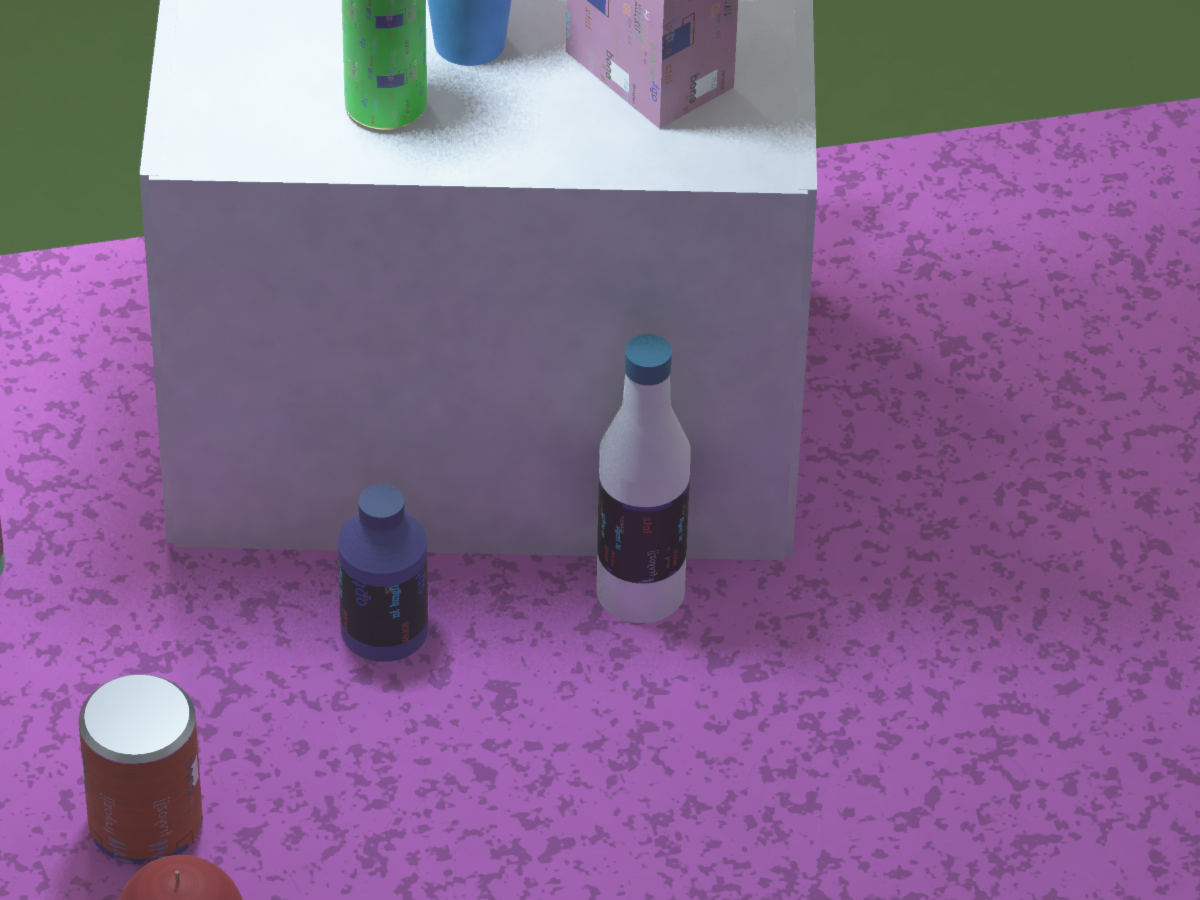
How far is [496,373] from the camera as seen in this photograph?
3.17 metres

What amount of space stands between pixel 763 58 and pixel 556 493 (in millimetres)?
335

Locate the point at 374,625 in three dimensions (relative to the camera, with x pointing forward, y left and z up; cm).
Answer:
(320.3, 15.0, -11.6)

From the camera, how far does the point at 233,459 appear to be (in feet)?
10.61

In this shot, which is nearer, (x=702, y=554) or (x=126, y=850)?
(x=126, y=850)

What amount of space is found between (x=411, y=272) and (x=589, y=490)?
0.23 m

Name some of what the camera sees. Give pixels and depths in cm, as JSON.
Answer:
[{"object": "bottle", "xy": [643, 493], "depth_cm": 316.3}]

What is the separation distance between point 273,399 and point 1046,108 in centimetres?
180.6

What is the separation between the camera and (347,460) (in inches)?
127.27

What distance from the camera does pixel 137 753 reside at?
119.19 inches

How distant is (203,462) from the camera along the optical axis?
10.617ft

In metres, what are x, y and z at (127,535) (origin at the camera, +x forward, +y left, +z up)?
(3.304, 0.323, -0.059)

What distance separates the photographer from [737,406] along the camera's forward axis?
10.464ft

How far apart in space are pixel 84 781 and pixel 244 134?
16.75 inches

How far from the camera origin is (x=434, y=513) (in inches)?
128.70

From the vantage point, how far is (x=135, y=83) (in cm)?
484.6

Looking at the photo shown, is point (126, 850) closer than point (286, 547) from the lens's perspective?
Yes

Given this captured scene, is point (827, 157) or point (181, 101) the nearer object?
point (181, 101)
